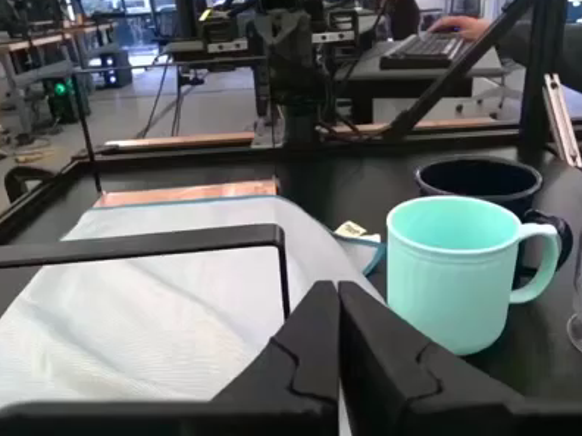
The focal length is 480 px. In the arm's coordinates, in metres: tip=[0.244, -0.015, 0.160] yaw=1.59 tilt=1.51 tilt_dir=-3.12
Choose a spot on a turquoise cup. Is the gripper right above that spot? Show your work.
Turquoise cup: pixel (457, 235)
Going straight down, the gripper lands: below the image
Error right in the image ≈ 0.102 m
Error up in the image ≈ 0.220 m
Image right, in the arm's axes = (cos(yaw), sin(yaw)) = (cos(1.59), sin(1.59)) = (-0.019, 1.000)
Image up, in the arm's axes = (-sin(yaw), cos(yaw)) = (-1.000, -0.019)
Move = error right · image right + error up · image up = 0.102 · (-0.019, 1.000) + 0.220 · (-1.000, -0.019) = (-0.222, 0.098) m
New position = tip + move = (0.244, -0.015) + (-0.222, 0.098) = (0.022, 0.083) m
Distance to move = √((-0.222)² + 0.098²) = 0.243 m
Lined up (within 0.02 m)? 0.243 ≥ 0.02, so no
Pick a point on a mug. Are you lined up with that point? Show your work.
Mug: pixel (500, 181)
Going straight down, the gripper lands: below the image
Error right in the image ≈ 0.163 m
Error up in the image ≈ 0.301 m
Image right, in the arm's axes = (cos(yaw), sin(yaw)) = (cos(1.59), sin(1.59)) = (-0.019, 1.000)
Image up, in the arm's axes = (-sin(yaw), cos(yaw)) = (-1.000, -0.019)
Move = error right · image right + error up · image up = 0.163 · (-0.019, 1.000) + 0.301 · (-1.000, -0.019) = (-0.304, 0.157) m
New position = tip + move = (0.244, -0.015) + (-0.304, 0.157) = (-0.060, 0.142) m
Distance to move = √((-0.304)² + 0.157²) = 0.342 m
Lined up (within 0.02 m)? 0.342 ≥ 0.02, so no
